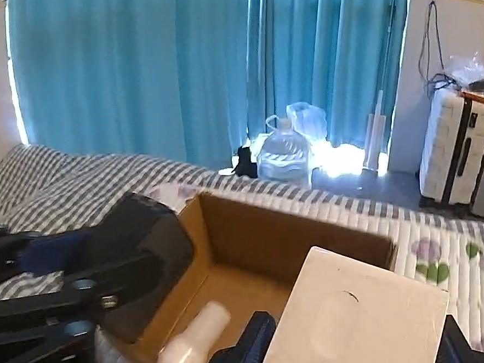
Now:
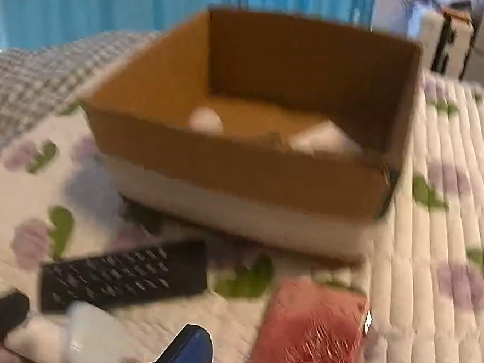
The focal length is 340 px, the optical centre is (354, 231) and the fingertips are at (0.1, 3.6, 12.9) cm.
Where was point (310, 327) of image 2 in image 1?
out of view
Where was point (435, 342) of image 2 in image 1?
out of view
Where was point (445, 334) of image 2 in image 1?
out of view
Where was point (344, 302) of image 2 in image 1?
out of view
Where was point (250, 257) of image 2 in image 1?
out of view
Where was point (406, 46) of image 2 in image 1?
[381, 240]
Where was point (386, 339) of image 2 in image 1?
out of view
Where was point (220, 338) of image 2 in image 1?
out of view
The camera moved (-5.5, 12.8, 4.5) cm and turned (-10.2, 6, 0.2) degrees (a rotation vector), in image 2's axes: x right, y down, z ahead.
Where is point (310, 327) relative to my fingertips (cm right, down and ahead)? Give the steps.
Match in image 1: out of view, so can't triangulate
Estimated depth ~ 21.2 cm
Right of the camera ~ -2.8 cm
Down from the camera ~ 6.2 cm
From the fingertips = (right, down, depth) - fingertips = (-2.8, 6.2, 21.2) - (0.1, 3.6, 12.9) = (-2.9, 2.6, 8.3) cm
Between the fingers? no
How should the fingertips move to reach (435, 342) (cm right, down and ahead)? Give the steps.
Match in image 1: out of view, so can't triangulate
Estimated depth ~ 20.5 cm
Right of the camera ~ 5.2 cm
Down from the camera ~ 7.1 cm
From the fingertips = (right, down, depth) - fingertips = (5.2, 7.1, 20.5) - (0.1, 3.6, 12.9) = (5.1, 3.5, 7.6) cm
Between the fingers? no
